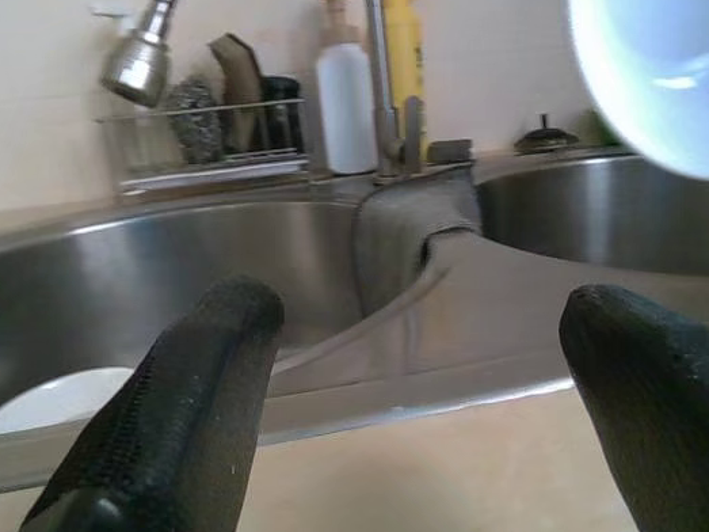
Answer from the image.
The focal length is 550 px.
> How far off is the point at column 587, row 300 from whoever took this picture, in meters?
The camera is 0.092 meters from the point at column 587, row 300.
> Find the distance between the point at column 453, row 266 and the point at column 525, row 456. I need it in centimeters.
Approximately 18.0 centimeters.
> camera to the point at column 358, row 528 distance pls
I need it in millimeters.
The camera is 132 millimeters from the point at column 358, row 528.
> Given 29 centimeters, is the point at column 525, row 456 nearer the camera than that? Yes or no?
yes
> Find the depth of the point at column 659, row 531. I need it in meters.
Close to 0.072 meters.
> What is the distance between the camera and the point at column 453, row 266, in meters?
0.320 meters or so.
